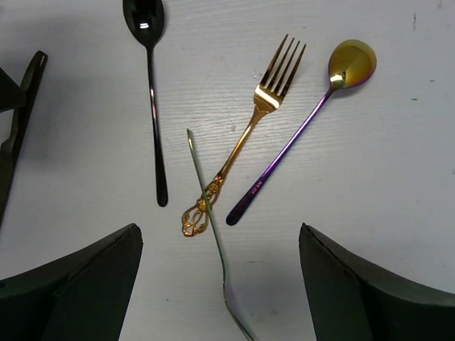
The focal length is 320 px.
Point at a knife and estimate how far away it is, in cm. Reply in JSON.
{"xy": [11, 146], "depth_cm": 32.4}
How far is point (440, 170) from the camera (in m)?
0.28
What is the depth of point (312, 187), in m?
0.29
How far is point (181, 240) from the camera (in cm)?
30.9
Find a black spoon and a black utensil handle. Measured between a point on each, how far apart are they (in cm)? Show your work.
Black spoon: pixel (144, 15), depth ≈ 28.8 cm
Black utensil handle: pixel (241, 208), depth ≈ 29.7 cm
Gap across the image ≈ 19.9 cm
Depth gap = 29.7 - 28.8 = 0.9 cm
Straight-line distance = √(gap across the image² + depth gap²) = √(19.9² + 0.9²) = 19.9 cm
